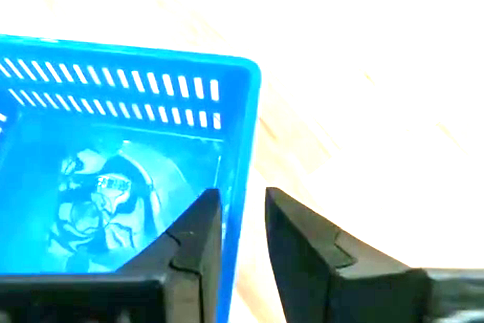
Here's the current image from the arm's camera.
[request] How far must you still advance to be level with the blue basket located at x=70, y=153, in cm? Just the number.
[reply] 7.0
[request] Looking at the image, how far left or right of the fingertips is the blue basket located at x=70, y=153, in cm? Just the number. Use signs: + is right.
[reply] -8.7
